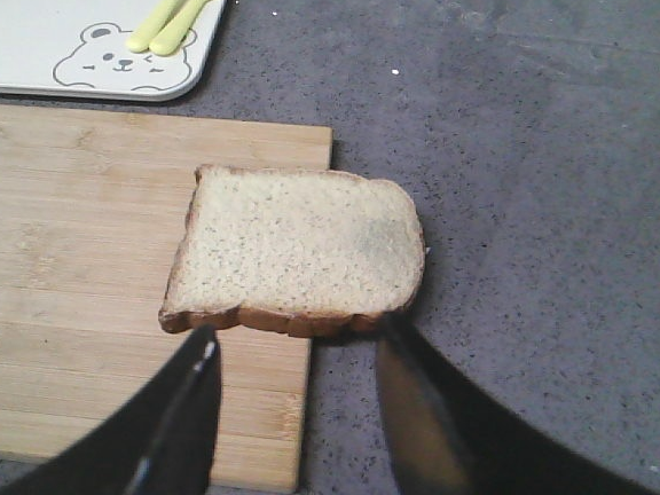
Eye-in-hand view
The real width of the bread at (299,253) is roughly 14 centimetres.
The range from the camera to the cutting board at (57,205) is 36 centimetres.
From the lens, the tray at (37,20) is about 53 centimetres away.
Measured from the camera, the bread at (299,253) is 31 centimetres away.
